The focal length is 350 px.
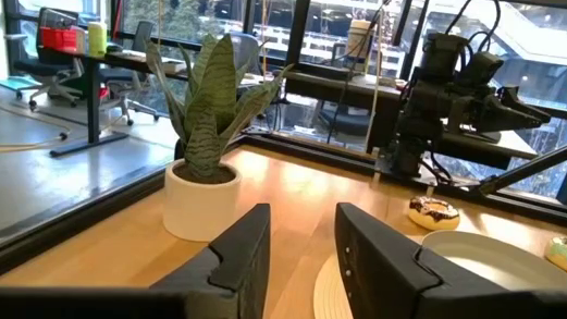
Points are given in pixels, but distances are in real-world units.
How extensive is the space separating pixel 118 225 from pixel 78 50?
2485 mm

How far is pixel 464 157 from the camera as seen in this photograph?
953 millimetres

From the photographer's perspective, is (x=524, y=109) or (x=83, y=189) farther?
(x=83, y=189)

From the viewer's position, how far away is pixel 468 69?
0.591m

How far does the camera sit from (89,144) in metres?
2.858

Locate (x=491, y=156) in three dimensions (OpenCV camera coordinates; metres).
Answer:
(0.549, -0.009, 0.942)

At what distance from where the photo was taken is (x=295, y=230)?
49.9 cm

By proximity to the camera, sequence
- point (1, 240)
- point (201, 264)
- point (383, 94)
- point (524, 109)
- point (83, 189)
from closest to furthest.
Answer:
point (201, 264), point (1, 240), point (524, 109), point (383, 94), point (83, 189)

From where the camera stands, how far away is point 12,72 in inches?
155.67

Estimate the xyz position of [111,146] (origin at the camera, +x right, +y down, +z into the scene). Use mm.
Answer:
(-1463, -111, 2940)

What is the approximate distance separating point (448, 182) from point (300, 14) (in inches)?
26.99

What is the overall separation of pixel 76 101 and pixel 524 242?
159.58 inches

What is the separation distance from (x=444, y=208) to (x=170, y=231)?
0.432 m

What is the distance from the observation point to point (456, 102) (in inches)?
21.32

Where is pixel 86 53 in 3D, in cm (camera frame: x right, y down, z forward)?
(-135.8, -72.7, 236.9)

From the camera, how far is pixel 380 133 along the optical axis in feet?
3.363

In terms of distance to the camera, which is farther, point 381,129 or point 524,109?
point 381,129

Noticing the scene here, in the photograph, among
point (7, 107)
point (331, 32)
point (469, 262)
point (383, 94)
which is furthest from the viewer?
point (7, 107)

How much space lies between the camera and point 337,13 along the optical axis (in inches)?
109.73

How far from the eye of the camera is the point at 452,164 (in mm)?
878

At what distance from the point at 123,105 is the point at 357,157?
130.01 inches

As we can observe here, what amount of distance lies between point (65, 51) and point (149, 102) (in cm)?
115.0

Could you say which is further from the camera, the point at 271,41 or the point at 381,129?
the point at 271,41
